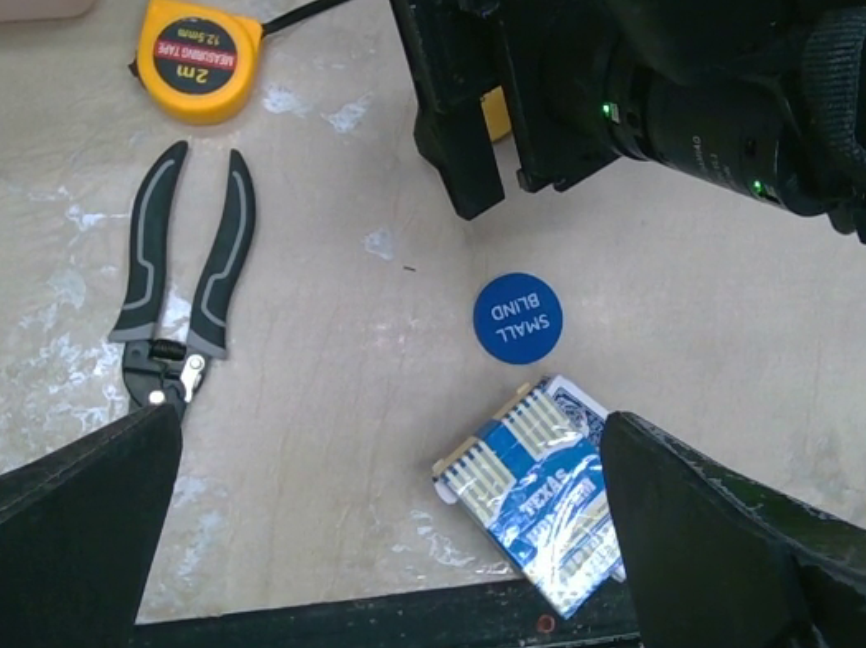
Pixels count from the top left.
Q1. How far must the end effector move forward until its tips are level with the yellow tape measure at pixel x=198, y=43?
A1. Around 24.9 cm forward.

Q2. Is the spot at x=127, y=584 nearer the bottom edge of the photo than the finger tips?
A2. Yes.

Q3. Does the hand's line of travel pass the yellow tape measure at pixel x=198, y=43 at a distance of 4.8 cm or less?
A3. no

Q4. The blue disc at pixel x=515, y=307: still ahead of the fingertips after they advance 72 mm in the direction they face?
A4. yes

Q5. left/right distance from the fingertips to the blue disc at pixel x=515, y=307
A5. Looks like 5.6 cm right.

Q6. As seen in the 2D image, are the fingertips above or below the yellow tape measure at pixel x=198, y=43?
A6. In the 2D image, the fingertips are below the yellow tape measure at pixel x=198, y=43.

